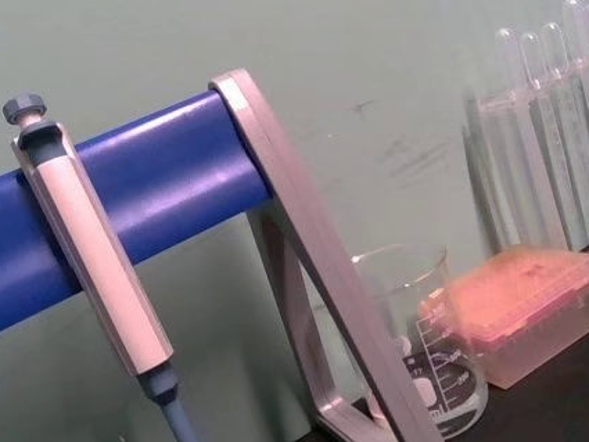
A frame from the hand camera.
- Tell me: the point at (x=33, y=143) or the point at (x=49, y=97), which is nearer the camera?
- The point at (x=33, y=143).
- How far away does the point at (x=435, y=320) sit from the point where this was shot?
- 0.408 m.
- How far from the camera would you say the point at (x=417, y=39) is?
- 0.532 m.
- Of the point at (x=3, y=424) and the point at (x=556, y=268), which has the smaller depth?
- The point at (x=3, y=424).
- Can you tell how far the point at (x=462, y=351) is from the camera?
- 0.419 m.
